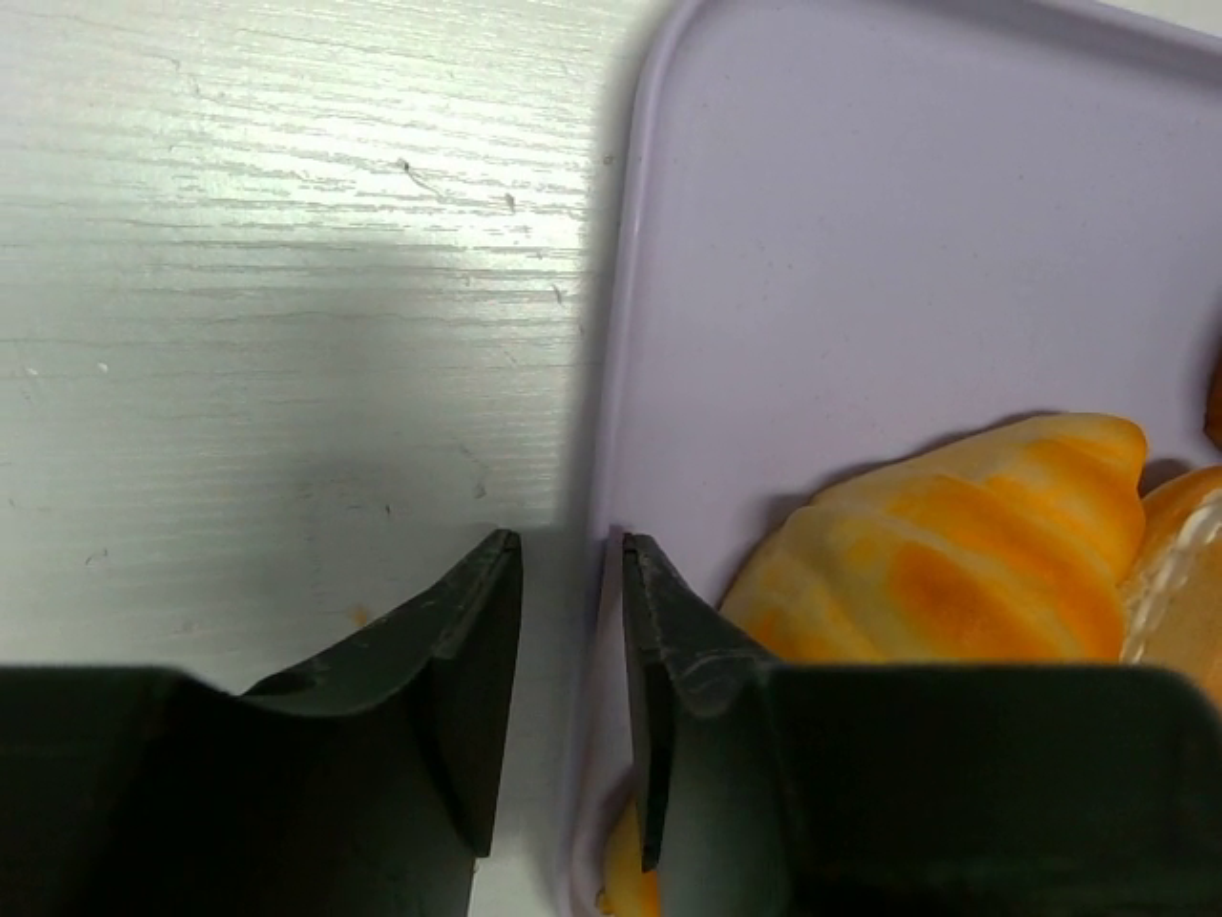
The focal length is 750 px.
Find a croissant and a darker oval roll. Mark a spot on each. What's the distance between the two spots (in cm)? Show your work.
Croissant: pixel (955, 545), depth ≈ 13.4 cm
Darker oval roll: pixel (1179, 574), depth ≈ 16.7 cm
Offset in the image plane ≈ 6.8 cm
Depth offset = 16.7 − 13.4 = 3.3 cm
Total distance = √(offset in the image plane² + depth offset²) = √(6.8² + 3.3²) = 7.6 cm
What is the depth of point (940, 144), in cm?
15.5
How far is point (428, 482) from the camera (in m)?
0.143
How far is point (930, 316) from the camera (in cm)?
16.2
